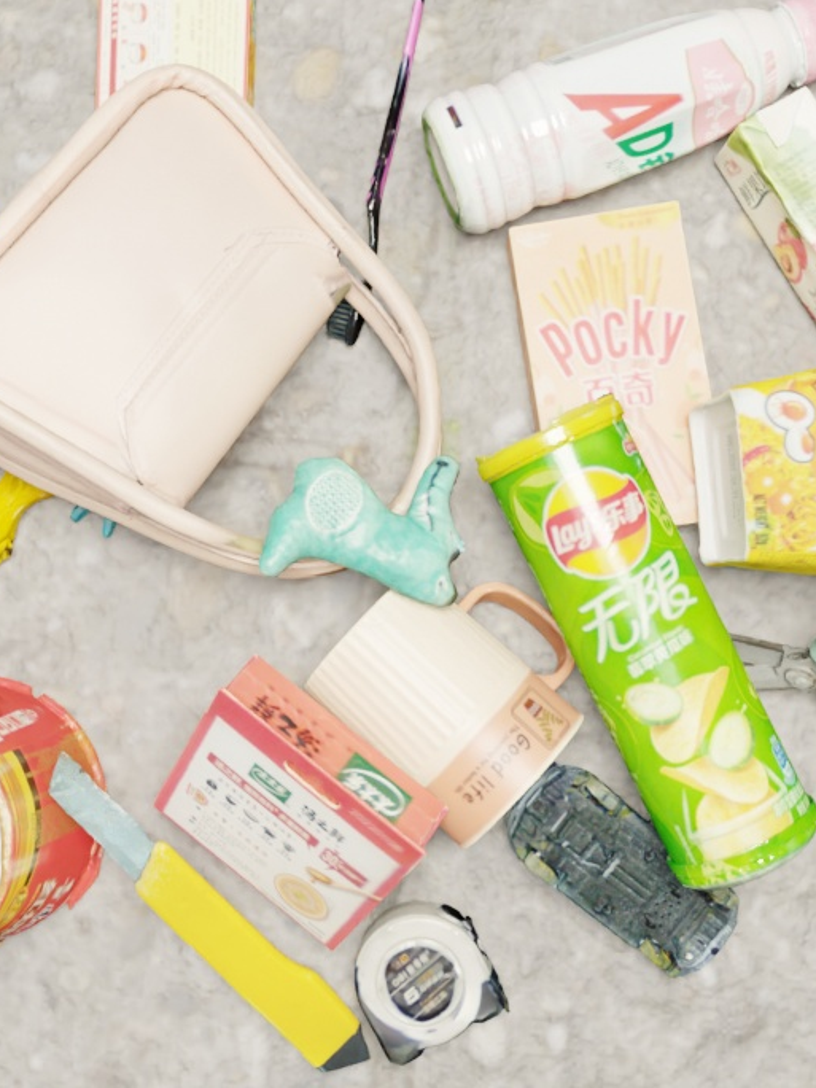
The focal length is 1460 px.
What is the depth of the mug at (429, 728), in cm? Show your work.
Endpoints: (376, 601), (546, 771)
Actual span ≈ 11.3 cm
Apparent span = √((546 - 376)² + (771 - 601)²) = 240 px
Depth = focal length × actual span / apparent span = 1460 × 11.3 / 240 = 68.7 cm
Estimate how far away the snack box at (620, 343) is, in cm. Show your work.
Endpoints: (626, 208), (679, 526)
Actual span ≈ 15.7 cm
Apparent span = √((679 - 626)² + (526 - 208)²) = 322 px
Depth = focal length × actual span / apparent span = 1460 × 15.7 / 322 = 71.2 cm
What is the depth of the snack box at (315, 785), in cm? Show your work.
Endpoints: (200, 720), (401, 882)
Actual span ≈ 11.8 cm
Apparent span = √((401 - 200)² + (882 - 720)²) = 258 px
Depth = focal length × actual span / apparent span = 1460 × 11.8 / 258 = 66.8 cm
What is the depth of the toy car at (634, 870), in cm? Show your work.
Endpoints: (526, 793), (720, 951)
Actual span ≈ 11.9 cm
Apparent span = √((720 - 526)² + (951 - 793)²) = 250 px
Depth = focal length × actual span / apparent span = 1460 × 11.9 / 250 = 69.5 cm
